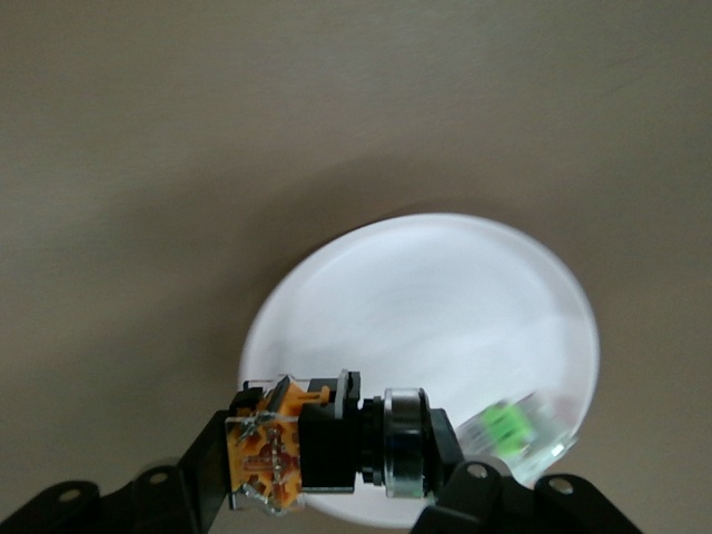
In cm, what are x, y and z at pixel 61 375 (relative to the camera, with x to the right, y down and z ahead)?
(-16.1, 5.8, 23.1)

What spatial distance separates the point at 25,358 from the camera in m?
0.226

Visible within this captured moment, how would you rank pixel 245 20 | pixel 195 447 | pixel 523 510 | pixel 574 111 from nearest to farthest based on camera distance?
pixel 523 510 → pixel 195 447 → pixel 245 20 → pixel 574 111

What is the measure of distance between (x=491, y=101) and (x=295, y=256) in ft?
0.394

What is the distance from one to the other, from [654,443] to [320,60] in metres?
0.299

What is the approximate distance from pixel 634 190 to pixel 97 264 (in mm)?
275

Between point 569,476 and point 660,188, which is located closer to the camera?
point 569,476

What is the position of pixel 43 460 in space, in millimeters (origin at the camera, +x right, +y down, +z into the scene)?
(-181, 110, 246)

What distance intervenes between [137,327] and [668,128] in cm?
28.7

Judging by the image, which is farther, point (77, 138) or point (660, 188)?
point (660, 188)

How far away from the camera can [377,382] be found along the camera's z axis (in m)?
0.238

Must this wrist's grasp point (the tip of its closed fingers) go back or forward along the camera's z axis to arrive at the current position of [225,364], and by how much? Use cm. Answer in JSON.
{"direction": "forward", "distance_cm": 7.1}

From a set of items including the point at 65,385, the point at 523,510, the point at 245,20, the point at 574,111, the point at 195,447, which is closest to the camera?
the point at 523,510

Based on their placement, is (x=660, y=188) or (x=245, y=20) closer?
(x=245, y=20)

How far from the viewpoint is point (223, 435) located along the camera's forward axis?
0.138m

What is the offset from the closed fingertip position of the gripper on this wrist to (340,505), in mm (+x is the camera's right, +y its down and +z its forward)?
(1, 78, 85)

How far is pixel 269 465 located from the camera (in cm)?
13.6

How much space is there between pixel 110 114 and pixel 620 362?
0.978ft

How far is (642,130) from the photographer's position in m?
0.209

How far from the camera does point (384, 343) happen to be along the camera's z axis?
23.2cm

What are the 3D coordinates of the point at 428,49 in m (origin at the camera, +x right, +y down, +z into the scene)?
(0.032, -0.099, 0.193)

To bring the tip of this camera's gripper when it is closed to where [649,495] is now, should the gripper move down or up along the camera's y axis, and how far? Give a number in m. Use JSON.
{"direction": "down", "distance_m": 0.091}

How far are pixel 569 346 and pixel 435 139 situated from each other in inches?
5.25

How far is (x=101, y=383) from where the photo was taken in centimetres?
23.4

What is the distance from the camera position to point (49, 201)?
0.665ft

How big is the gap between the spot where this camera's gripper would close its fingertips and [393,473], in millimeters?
37

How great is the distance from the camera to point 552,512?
9.6cm
